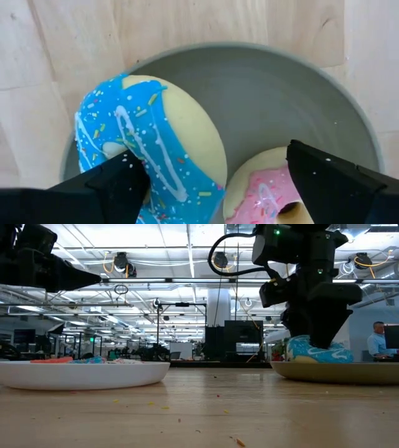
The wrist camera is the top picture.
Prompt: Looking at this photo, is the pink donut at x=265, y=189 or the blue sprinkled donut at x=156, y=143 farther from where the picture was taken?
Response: the pink donut

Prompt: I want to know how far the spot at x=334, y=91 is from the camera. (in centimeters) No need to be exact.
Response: 13 centimeters

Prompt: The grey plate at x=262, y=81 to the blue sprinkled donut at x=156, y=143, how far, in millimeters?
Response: 81 millimeters

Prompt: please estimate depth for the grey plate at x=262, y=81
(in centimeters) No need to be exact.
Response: 13 centimeters

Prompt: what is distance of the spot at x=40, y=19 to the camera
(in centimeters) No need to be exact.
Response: 12 centimeters

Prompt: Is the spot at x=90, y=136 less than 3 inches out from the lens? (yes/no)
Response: no

